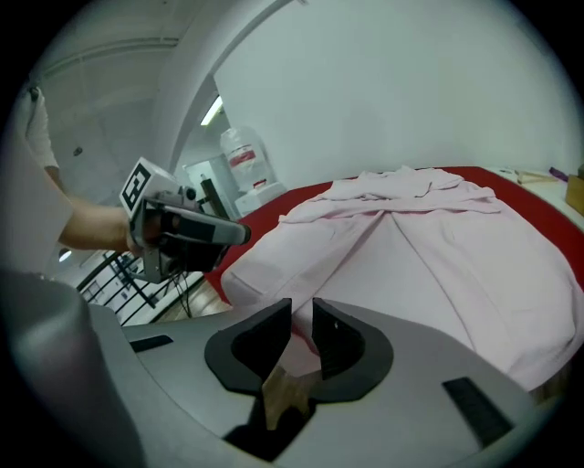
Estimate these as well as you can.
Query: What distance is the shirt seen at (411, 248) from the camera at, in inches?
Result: 6.3 inches
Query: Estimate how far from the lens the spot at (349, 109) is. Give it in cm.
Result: 55.4 centimetres
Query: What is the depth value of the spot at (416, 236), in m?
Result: 0.170 metres
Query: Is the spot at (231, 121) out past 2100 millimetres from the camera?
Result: No
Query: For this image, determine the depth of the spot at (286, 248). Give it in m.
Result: 0.267 metres
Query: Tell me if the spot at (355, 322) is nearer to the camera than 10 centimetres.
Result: Yes
